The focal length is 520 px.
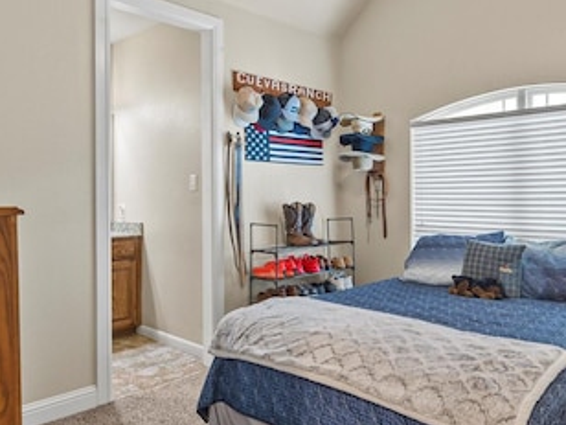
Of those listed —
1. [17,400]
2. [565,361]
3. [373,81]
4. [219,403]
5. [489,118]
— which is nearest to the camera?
[17,400]

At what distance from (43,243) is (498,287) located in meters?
2.58

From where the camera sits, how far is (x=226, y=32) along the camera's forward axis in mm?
3865

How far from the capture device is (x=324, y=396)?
1943 millimetres

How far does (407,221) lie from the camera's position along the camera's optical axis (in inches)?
167

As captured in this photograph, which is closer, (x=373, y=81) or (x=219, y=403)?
(x=219, y=403)

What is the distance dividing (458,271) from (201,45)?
2463 millimetres

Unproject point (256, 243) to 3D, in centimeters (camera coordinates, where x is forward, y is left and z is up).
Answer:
(407, 19, -24)

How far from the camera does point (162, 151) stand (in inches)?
175

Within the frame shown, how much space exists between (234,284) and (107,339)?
1.02 meters

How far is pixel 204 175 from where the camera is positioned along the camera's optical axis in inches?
151

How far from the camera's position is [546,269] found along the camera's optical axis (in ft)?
9.23

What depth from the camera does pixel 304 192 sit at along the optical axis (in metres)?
4.37

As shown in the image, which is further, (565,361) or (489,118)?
(489,118)

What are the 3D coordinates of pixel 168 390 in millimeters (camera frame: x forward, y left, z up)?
(3423, 719, -1138)

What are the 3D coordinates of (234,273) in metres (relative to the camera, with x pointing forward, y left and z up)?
(3.96, 0.35, -0.45)

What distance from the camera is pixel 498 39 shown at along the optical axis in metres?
3.57

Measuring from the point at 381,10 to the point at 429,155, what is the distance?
133 cm

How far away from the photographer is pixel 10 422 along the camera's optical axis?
130 centimetres

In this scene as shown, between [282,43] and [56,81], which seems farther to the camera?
[282,43]

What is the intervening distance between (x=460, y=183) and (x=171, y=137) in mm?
2362

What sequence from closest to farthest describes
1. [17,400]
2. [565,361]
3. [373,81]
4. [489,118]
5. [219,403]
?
[17,400]
[565,361]
[219,403]
[489,118]
[373,81]

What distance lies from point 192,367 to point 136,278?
3.95 ft
